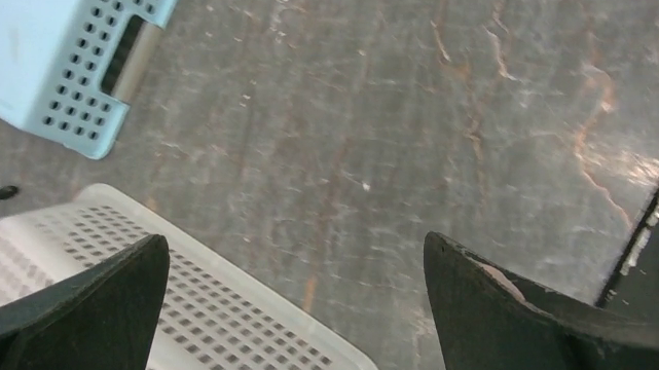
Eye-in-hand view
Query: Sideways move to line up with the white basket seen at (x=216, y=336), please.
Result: 2.0 inches left
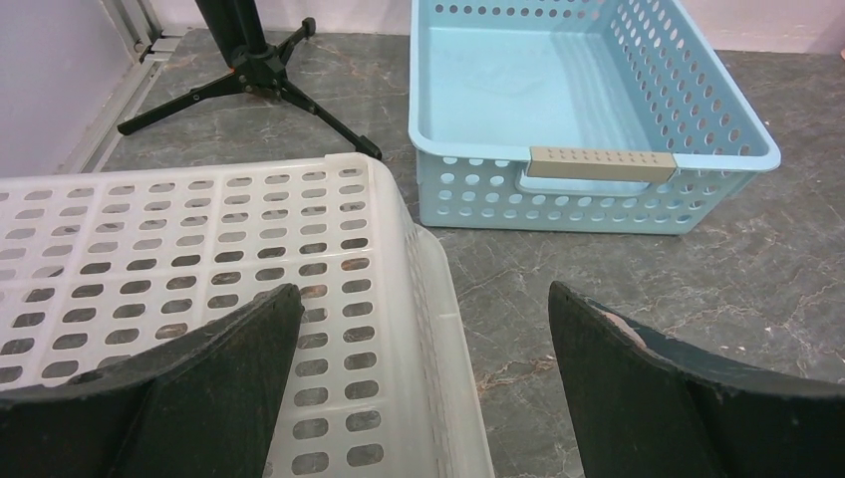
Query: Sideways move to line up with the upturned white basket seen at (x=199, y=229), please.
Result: 3.4 inches left
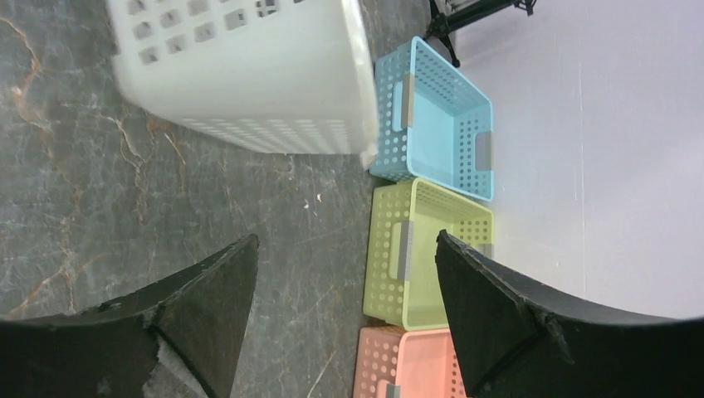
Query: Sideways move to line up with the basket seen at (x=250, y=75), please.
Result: 1.4 inches left
